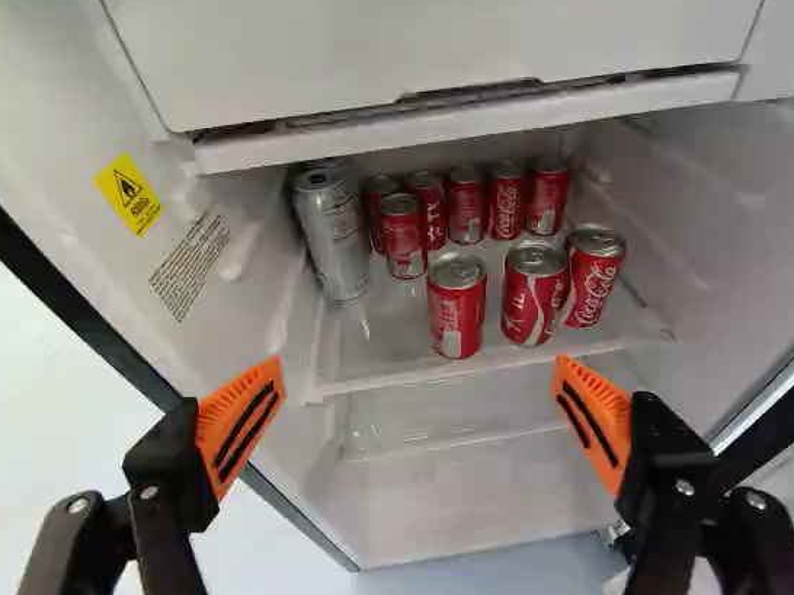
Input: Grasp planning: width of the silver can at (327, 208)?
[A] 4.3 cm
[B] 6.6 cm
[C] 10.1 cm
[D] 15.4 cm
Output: [B]
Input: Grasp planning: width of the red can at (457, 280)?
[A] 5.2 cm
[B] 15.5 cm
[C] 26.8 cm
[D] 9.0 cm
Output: [A]
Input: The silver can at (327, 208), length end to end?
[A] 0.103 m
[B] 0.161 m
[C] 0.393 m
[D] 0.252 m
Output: [B]
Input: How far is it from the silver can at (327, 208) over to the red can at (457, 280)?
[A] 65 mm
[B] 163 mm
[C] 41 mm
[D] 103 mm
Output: [B]
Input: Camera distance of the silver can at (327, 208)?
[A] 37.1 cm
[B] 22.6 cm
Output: [A]
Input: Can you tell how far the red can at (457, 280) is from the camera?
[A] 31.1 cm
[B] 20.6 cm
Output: [A]
